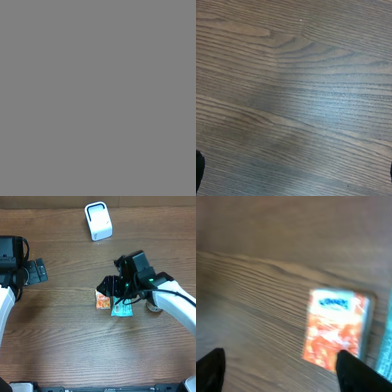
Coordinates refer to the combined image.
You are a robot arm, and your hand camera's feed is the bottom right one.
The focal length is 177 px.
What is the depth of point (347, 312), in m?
0.145
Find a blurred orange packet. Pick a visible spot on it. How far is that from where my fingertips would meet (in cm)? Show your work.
Where the fingertips would meet: pixel (281, 358), depth ≈ 9.5 cm
Blurred orange packet: pixel (335, 329), depth ≈ 15.3 cm
Ahead = object depth - fingertip depth = 15.3 - 9.5 = 5.8 cm
Right of the fingertips ≈ 4.6 cm
Down from the fingertips ≈ -0.3 cm
Distance = √(ahead² + right² + down²) = √(5.8² + 4.6² + (-0.3)²) = 7.4 cm
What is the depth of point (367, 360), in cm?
16.4
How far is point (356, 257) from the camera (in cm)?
16.4
